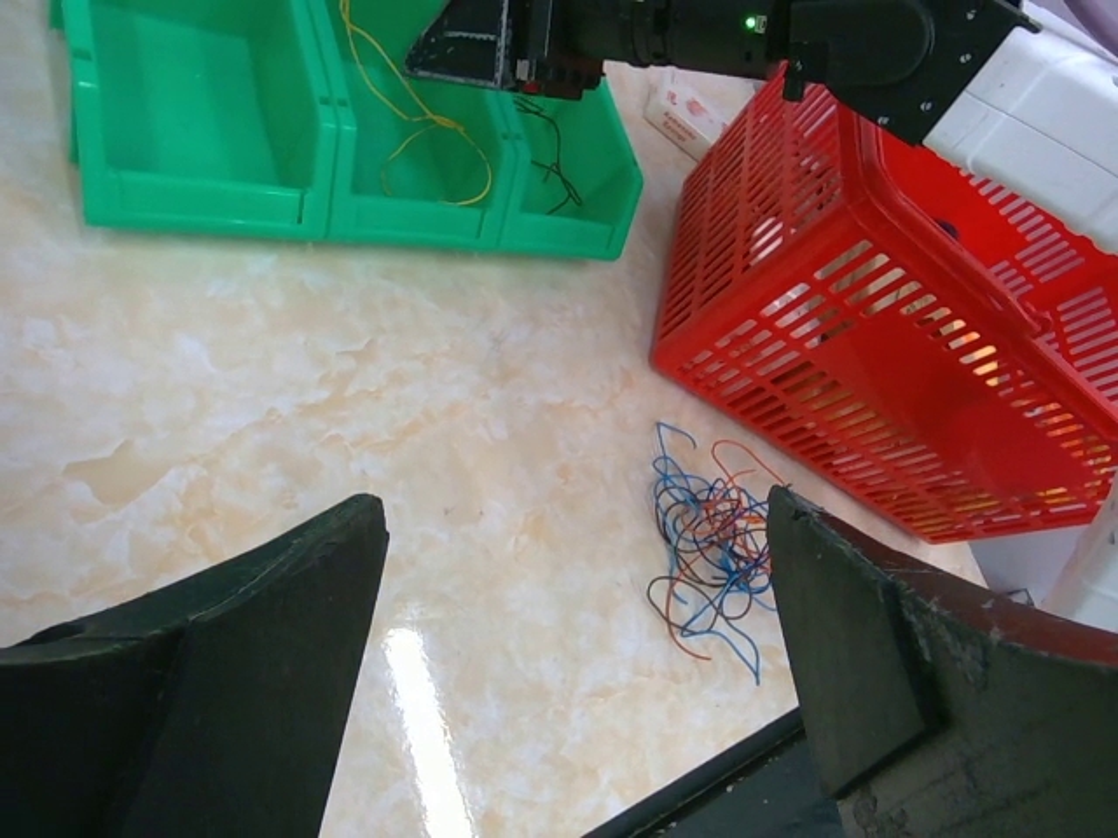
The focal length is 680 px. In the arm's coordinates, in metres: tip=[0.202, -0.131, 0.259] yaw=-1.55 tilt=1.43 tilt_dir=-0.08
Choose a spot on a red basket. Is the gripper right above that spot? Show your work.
Red basket: pixel (870, 304)
Where the gripper would land: (293, 673)
Error right in the image: about 0.272 m
Error up in the image: about 0.225 m
Image right, in the arm's axes = (cos(yaw), sin(yaw)) = (cos(-1.55), sin(-1.55)) = (0.021, -1.000)
Image up, in the arm's axes = (-sin(yaw), cos(yaw)) = (1.000, 0.021)
Move = error right * image right + error up * image up = 0.272 * (0.021, -1.000) + 0.225 * (1.000, 0.021) = (0.231, -0.267) m
Target = tip + move = (0.202, -0.131) + (0.231, -0.267) = (0.433, -0.398) m
Distance to move = sqrt(0.231^2 + (-0.267)^2) = 0.353 m
Lined up (within 0.02 m)? 0.353 >= 0.02, so no
